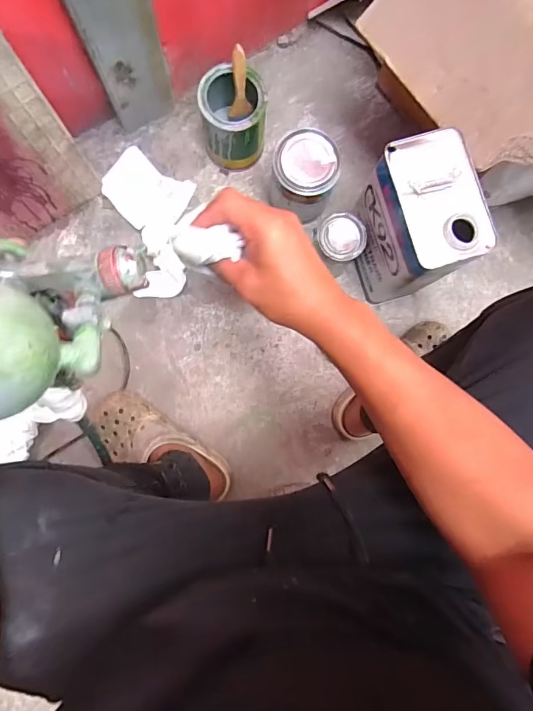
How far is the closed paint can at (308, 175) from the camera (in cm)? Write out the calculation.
Edge pixels: (305, 127), (305, 224)
Actual size: about 16.0 cm
Apparent size = 224 - 127 = 97 px
Focal length: about 430 px
Depth = focal length * actual size / apparent size = 430 * 16.0 / 97 = 70.9 cm
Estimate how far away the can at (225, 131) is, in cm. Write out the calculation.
Edge pixels: (229, 63), (229, 170)
Actual size: about 17.8 cm
Apparent size = 170 - 63 = 107 px
Depth = focal length * actual size / apparent size = 430 * 17.8 / 107 = 71.5 cm
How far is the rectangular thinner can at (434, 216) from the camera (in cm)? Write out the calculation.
Edge pixels: (388, 143), (434, 282)
Actual size: about 21.7 cm
Apparent size = sqrt((434 - 388)^2 + (282 - 143)^2) = 146 px
Depth = focal length * actual size / apparent size = 430 * 21.7 / 146 = 63.9 cm
